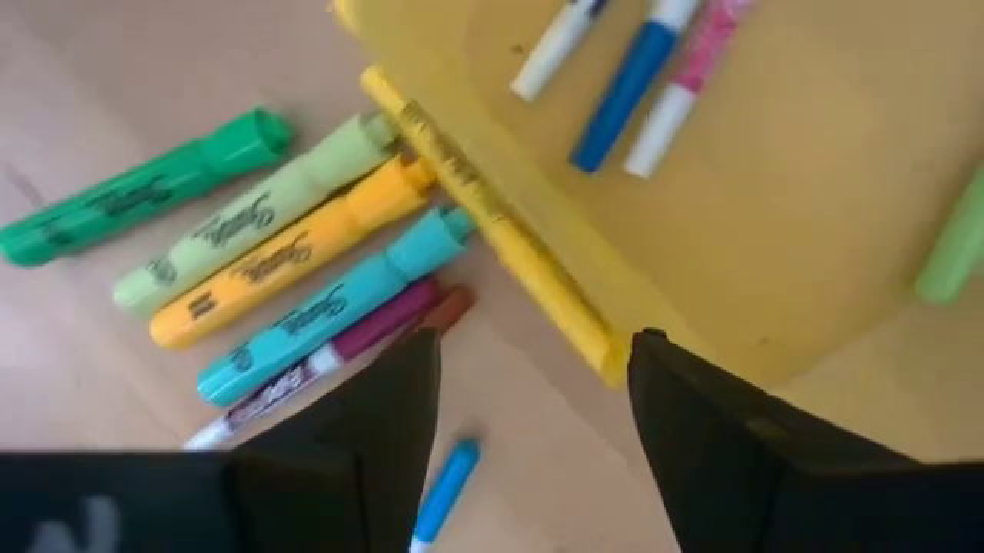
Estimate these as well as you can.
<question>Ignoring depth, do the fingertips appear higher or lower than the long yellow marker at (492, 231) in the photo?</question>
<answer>lower</answer>
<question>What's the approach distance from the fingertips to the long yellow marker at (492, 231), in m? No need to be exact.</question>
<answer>0.07 meters</answer>
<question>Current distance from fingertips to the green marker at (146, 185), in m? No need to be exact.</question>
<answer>0.16 meters</answer>
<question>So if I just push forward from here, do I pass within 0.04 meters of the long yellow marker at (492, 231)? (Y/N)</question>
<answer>Y</answer>
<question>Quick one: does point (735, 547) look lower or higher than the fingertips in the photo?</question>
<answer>lower</answer>
